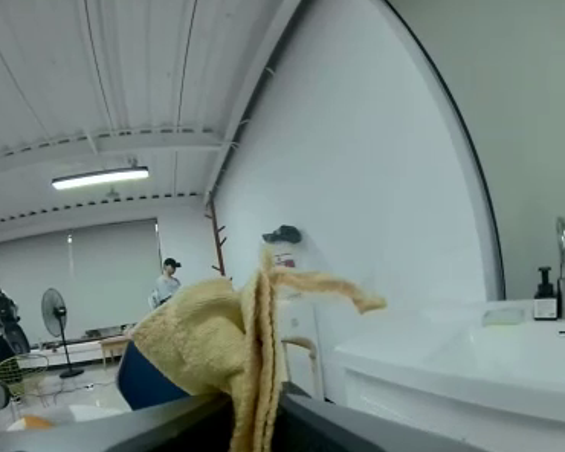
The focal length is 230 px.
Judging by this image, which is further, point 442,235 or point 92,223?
point 92,223

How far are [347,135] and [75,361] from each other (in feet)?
15.514

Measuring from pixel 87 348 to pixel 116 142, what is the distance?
3259 millimetres

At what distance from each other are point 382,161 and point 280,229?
2.736ft

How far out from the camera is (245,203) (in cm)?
272.1

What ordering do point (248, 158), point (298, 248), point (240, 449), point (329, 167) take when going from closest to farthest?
point (240, 449) < point (329, 167) < point (298, 248) < point (248, 158)

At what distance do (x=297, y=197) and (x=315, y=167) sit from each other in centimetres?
28.7

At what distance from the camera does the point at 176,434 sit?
0.049 meters

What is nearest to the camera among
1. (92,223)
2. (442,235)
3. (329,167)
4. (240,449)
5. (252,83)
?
(240,449)

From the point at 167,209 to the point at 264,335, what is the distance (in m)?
4.462

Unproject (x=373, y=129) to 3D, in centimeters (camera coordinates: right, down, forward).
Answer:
(45.1, -49.3, 113.8)

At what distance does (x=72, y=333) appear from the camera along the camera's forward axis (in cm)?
265.7

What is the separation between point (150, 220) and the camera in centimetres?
382.7

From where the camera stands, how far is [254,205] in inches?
98.39

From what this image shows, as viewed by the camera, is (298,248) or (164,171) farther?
(164,171)

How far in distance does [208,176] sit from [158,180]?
0.873 m

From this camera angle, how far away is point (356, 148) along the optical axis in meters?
1.241

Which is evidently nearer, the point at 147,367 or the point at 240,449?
the point at 240,449

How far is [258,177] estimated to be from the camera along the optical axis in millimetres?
2378

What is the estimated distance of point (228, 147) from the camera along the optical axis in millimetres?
2984

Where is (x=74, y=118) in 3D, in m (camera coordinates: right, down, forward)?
(-2.096, -1.266, 1.850)

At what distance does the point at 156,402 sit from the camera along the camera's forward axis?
787 mm

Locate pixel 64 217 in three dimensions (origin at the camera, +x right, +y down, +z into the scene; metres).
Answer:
(-3.756, -0.357, 3.104)
